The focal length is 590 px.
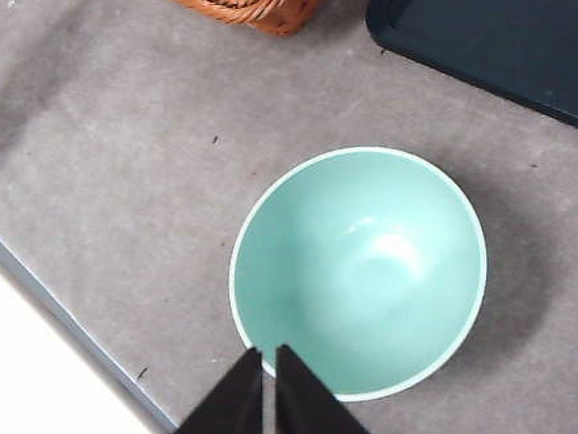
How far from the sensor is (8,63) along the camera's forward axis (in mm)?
519

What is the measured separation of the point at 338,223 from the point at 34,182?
25.8 cm

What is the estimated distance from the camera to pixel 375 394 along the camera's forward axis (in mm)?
246

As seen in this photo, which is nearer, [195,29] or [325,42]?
[325,42]

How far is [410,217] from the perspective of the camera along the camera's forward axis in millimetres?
312

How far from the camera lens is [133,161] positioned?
0.420 m

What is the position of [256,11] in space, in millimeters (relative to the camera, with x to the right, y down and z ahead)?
(-19, -120, 345)

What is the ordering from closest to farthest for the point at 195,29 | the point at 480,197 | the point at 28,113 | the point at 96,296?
the point at 480,197, the point at 96,296, the point at 195,29, the point at 28,113

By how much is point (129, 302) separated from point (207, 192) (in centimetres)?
8.7

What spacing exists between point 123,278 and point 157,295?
1.24 inches

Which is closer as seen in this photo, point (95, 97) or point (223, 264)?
point (223, 264)

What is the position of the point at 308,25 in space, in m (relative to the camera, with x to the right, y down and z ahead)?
(0.013, -0.130, 0.403)

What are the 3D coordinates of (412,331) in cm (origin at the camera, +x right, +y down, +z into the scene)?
(6.1, 5.7, 29.5)

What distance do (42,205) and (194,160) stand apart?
131 mm

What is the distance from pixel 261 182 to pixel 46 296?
6.91 inches

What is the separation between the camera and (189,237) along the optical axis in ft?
1.239

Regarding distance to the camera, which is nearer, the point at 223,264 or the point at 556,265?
the point at 556,265

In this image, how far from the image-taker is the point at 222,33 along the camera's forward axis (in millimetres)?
432

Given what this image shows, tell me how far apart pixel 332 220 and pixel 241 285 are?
0.214 feet

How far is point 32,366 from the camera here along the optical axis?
387 mm

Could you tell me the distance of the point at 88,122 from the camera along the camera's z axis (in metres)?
0.452

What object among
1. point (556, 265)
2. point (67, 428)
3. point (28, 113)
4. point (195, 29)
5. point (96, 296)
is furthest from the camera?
point (28, 113)

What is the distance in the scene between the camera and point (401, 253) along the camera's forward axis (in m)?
0.322
